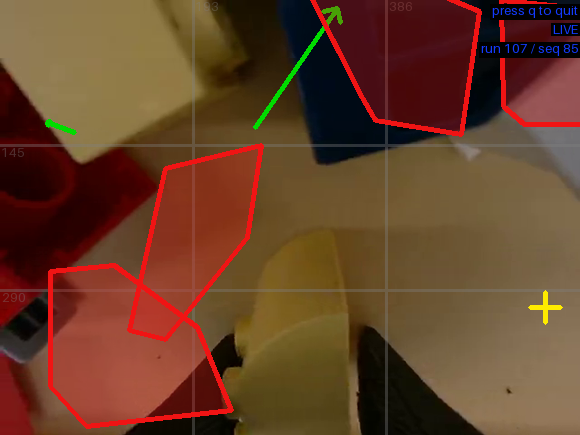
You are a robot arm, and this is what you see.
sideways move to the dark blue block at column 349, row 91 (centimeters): right: 0.5
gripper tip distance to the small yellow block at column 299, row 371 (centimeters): 3.1
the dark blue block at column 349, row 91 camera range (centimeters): 3.8
